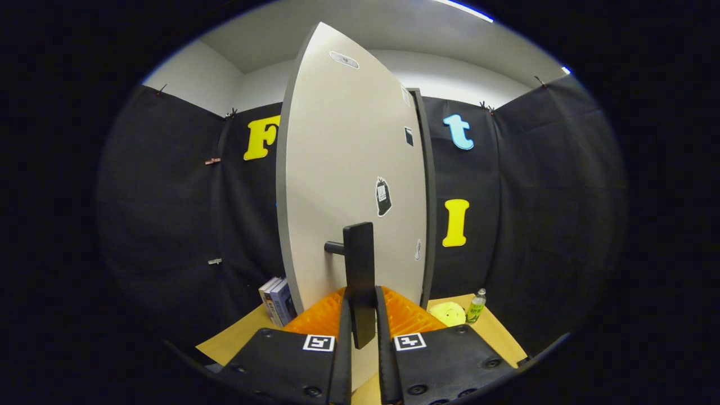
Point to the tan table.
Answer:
(230, 340)

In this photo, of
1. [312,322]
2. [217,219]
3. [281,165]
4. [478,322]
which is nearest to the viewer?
[312,322]

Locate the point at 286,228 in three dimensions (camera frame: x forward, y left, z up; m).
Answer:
(0.112, 0.051, -0.014)

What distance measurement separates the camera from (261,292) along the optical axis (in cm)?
53.9

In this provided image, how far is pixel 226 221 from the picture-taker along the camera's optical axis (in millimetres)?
804

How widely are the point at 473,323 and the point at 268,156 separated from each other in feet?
4.04

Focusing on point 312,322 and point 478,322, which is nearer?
point 312,322

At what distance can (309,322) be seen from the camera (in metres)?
0.08

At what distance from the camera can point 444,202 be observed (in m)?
0.86

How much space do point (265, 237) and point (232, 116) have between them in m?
0.88

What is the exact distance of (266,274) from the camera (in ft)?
2.77

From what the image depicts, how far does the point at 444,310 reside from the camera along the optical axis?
513 millimetres

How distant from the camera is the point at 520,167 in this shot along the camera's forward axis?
0.70m

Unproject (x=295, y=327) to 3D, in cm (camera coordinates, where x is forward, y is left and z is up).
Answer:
(7.8, 3.9, -7.5)

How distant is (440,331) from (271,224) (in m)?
0.91

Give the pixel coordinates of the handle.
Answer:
(360, 275)

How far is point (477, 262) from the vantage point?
0.85 m

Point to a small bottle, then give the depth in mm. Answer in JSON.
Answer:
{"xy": [476, 306], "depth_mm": 450}

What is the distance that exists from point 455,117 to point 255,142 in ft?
3.68

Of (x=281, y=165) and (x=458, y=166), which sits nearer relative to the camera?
(x=281, y=165)

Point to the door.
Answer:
(343, 168)

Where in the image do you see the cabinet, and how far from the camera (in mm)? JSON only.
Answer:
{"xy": [430, 191], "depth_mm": 346}
